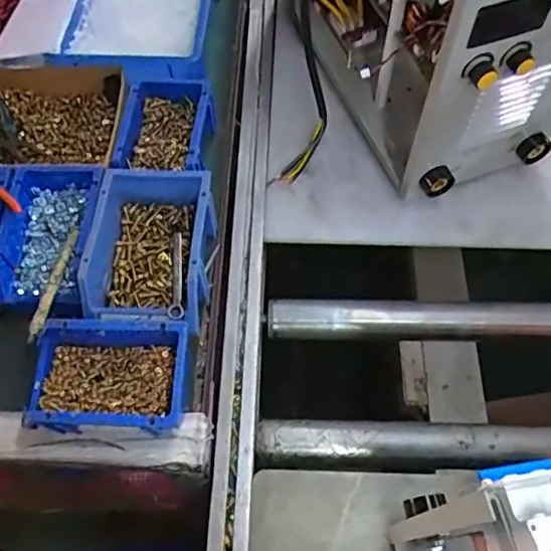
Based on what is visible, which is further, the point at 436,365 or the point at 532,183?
the point at 436,365

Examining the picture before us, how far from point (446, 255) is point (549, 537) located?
0.673 m

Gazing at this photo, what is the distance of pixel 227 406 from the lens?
2.012 feet

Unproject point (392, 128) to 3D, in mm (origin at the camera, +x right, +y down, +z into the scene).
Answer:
(168, -211, 806)

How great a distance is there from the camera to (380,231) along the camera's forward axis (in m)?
0.703

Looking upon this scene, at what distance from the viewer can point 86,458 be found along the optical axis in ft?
1.824

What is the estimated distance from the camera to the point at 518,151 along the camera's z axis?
2.282ft

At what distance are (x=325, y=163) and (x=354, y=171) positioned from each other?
0.133 ft

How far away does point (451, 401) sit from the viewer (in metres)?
0.838

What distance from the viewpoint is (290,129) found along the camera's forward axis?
0.785 metres

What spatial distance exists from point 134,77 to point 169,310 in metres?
0.310

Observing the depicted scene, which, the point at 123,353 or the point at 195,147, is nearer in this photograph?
the point at 123,353

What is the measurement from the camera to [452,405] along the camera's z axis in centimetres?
83.8

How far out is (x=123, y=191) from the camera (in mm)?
634

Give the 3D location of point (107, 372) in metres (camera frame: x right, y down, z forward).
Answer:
(-0.174, 0.100, 0.582)

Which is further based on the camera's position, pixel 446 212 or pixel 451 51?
pixel 446 212

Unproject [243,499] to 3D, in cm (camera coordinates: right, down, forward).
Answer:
(-3.2, 22.5, 56.7)

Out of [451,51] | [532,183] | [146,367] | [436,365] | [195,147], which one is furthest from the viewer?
[436,365]

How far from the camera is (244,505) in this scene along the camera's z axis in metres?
0.564

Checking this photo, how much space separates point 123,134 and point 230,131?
0.158 metres

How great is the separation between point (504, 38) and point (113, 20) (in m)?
0.523

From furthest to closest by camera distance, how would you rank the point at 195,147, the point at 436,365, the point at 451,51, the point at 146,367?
the point at 436,365 > the point at 195,147 > the point at 146,367 > the point at 451,51

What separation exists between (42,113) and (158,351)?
1.271 feet
